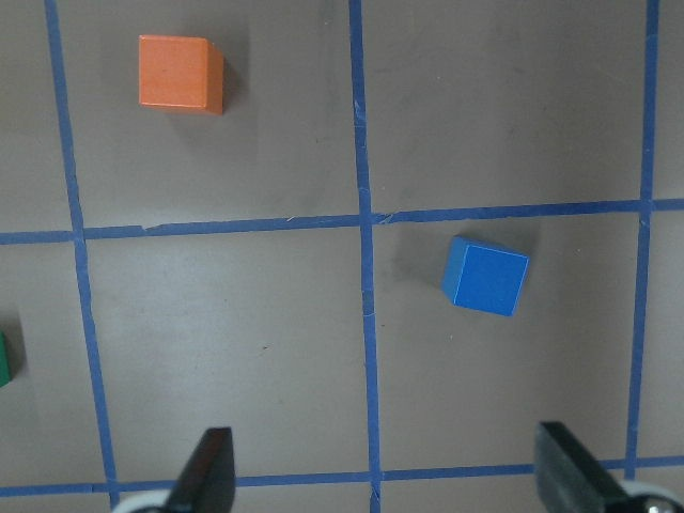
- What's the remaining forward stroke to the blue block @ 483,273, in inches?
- roughly 8.7 in
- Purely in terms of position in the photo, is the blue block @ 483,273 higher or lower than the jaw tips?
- higher
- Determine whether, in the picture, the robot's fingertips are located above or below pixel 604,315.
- below
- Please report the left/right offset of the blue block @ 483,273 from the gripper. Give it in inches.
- right by 3.7 in
